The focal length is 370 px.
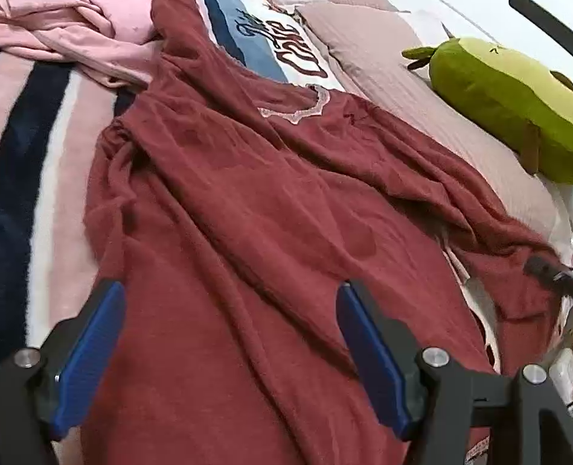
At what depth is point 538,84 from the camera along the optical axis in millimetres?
456

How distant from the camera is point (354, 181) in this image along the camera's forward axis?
1.123 ft

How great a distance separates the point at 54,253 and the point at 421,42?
81.6 centimetres

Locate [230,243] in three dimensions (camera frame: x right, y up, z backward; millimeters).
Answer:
(-30, -6, -202)

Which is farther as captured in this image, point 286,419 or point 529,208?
point 529,208

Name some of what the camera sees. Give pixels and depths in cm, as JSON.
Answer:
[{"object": "crumpled pink garment", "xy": [40, 26], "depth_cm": 22.5}, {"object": "green avocado plush", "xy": [517, 111], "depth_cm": 47.1}, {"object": "dark red garment", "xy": [264, 213], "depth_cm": 25.0}]

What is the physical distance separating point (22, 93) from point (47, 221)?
115mm

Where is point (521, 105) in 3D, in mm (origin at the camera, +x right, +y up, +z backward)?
(372, 178, -466)

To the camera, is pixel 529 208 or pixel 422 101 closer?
pixel 529 208

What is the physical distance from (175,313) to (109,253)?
4.2 cm

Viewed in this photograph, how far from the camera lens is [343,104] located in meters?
0.446

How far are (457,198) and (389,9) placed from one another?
775 millimetres

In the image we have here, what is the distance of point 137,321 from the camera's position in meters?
0.152

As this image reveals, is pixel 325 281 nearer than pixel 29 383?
No

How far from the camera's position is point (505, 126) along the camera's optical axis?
49.6 centimetres

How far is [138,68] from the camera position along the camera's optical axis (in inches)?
10.14

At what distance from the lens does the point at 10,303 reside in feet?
0.413

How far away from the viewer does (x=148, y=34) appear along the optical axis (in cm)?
27.5
